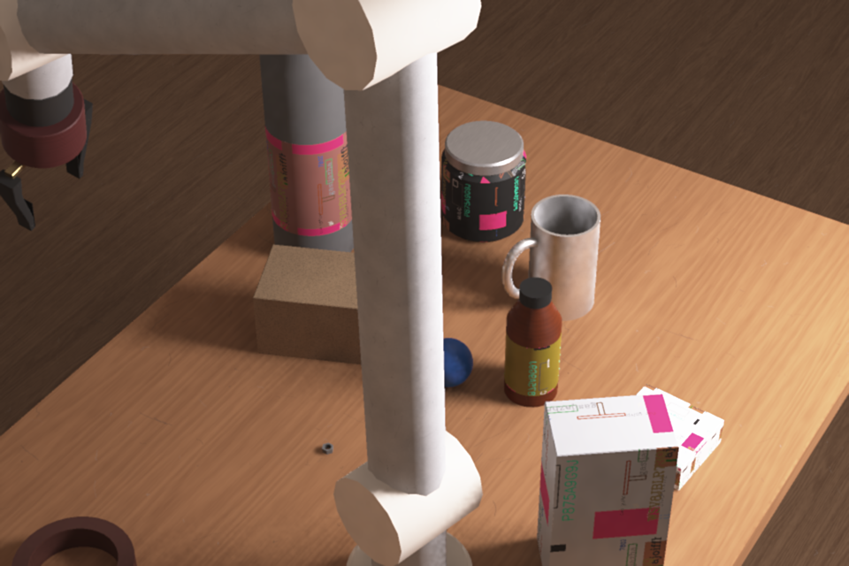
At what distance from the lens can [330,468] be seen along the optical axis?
5.009ft

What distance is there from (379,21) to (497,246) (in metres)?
0.786

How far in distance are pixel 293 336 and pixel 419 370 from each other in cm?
42.8

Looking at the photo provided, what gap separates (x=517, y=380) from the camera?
5.150ft

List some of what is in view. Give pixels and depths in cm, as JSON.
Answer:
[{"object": "box", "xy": [607, 481], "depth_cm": 133.3}]

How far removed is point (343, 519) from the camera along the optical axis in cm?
134.1

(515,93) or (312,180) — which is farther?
(515,93)

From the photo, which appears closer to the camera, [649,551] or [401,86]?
[401,86]

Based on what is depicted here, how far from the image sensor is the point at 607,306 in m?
1.699

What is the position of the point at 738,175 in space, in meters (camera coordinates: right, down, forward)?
(0.580, -0.198, 3.070)

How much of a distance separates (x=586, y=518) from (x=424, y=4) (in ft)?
1.680

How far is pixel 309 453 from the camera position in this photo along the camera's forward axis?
5.058ft

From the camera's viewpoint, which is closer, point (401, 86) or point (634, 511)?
point (401, 86)

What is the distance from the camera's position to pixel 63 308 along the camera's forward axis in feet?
9.161

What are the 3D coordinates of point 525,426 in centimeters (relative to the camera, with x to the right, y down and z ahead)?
(9.5, 13.5, 156.7)

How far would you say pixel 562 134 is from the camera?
76.05 inches

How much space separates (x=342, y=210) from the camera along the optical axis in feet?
5.650

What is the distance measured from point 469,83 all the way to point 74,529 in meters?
2.004
